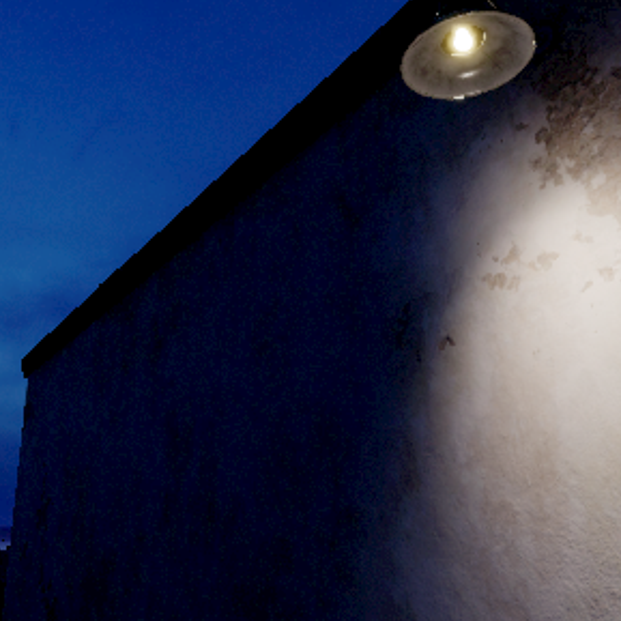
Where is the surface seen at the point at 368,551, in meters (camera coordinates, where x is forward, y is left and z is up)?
(3.23, -0.25, -1.08)

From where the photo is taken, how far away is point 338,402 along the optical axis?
3563 millimetres

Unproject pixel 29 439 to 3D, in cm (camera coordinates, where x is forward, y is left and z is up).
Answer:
(840, 351, -159)

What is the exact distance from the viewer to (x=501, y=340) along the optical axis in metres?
2.79

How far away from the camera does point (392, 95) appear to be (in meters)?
3.58

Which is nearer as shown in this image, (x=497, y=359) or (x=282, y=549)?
(x=497, y=359)

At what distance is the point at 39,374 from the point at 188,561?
15.7ft

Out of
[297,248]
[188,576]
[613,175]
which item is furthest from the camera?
[188,576]

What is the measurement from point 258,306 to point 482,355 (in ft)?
5.99

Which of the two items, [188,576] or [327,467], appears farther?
[188,576]

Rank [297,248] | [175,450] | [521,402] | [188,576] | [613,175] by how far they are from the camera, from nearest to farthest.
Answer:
1. [613,175]
2. [521,402]
3. [297,248]
4. [188,576]
5. [175,450]

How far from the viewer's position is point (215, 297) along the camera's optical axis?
4863 millimetres

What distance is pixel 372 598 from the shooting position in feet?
10.4

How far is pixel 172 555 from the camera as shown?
4781mm

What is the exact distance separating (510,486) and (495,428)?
22 cm

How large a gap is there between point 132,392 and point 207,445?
4.99 feet

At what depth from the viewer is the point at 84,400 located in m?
6.88

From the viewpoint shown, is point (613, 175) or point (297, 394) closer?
point (613, 175)

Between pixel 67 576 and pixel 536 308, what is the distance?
549cm

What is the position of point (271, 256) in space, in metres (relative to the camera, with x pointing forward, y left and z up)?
(4.32, 0.25, 0.35)

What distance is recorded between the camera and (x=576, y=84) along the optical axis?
2.67 m

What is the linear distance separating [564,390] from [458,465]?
57 cm

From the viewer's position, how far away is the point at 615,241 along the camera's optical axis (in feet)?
8.07
